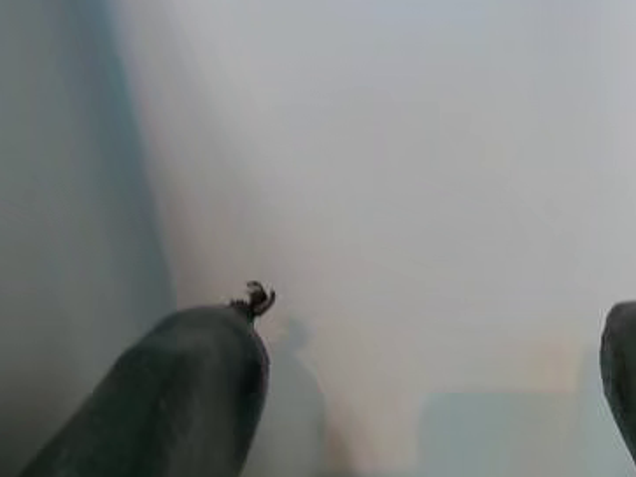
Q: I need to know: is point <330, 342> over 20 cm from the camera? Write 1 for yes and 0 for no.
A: 0
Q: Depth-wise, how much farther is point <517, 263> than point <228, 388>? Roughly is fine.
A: Just about 3 cm.
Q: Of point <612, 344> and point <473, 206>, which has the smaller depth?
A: Looks like point <612, 344>.
